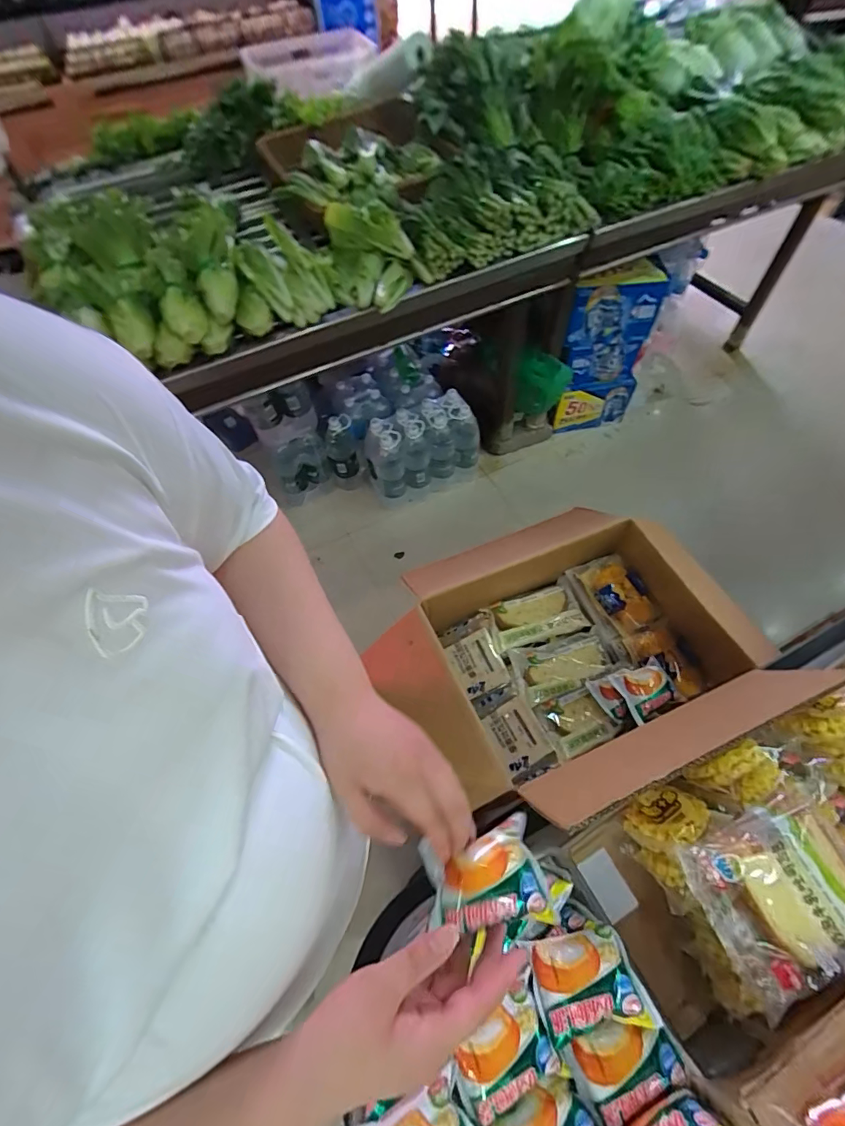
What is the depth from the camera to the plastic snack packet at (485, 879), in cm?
37.1
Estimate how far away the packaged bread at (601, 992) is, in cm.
42.1
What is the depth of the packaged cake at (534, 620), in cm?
85.8
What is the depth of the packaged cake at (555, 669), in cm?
82.0
